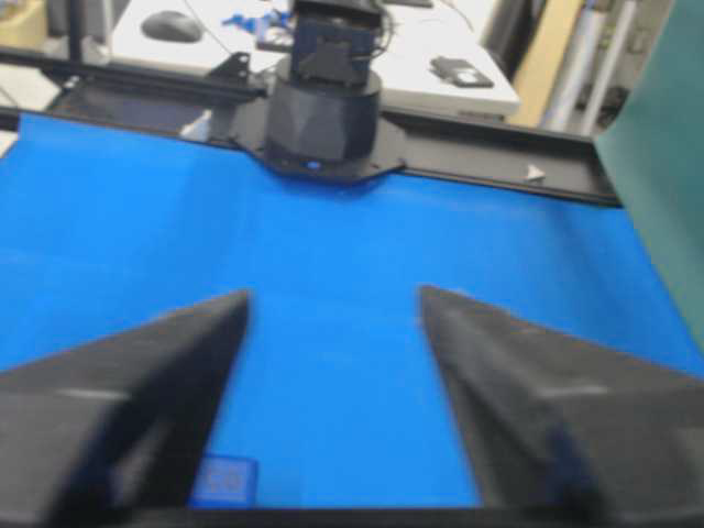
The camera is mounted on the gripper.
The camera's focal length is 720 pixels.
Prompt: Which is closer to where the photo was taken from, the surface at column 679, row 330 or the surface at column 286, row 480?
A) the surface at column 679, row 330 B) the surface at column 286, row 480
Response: B)

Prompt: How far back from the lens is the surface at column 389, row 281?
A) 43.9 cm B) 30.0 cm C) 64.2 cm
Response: C)

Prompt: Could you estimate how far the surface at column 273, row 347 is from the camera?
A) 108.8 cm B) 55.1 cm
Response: B)

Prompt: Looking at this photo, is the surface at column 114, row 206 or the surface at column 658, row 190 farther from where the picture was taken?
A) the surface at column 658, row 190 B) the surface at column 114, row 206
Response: A)

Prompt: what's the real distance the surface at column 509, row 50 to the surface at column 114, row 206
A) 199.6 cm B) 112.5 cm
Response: A)

